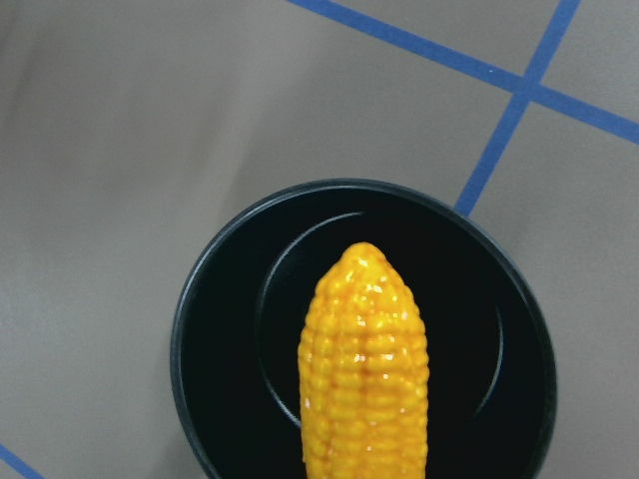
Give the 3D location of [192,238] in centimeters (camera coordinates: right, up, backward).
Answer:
(-8.7, 0.0, -31.4)

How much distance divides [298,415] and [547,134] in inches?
8.77

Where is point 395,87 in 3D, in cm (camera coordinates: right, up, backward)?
(4.6, 9.2, -28.0)

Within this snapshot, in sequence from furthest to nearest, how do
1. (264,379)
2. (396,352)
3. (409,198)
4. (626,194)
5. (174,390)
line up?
1. (264,379)
2. (626,194)
3. (174,390)
4. (409,198)
5. (396,352)

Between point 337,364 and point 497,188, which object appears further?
point 497,188

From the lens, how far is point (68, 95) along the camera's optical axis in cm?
33.7

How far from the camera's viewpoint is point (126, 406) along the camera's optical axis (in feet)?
1.083

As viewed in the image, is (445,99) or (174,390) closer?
(174,390)

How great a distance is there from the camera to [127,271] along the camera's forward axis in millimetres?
327

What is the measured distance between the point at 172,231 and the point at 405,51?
192mm

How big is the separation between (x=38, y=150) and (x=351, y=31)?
246 millimetres

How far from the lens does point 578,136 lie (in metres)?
0.256

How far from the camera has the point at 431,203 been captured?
19.1 cm

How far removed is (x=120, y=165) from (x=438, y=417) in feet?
0.882

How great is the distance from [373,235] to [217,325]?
0.344ft

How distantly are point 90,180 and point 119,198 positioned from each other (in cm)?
2.8

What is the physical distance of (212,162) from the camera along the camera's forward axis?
309 millimetres

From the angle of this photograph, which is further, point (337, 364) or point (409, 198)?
point (409, 198)

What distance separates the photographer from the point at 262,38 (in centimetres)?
30.0

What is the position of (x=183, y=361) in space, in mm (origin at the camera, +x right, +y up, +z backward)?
(-66, -60, -224)

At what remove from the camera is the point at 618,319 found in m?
0.252

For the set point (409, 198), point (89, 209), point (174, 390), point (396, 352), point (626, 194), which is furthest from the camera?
point (89, 209)

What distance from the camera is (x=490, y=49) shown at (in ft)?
0.874
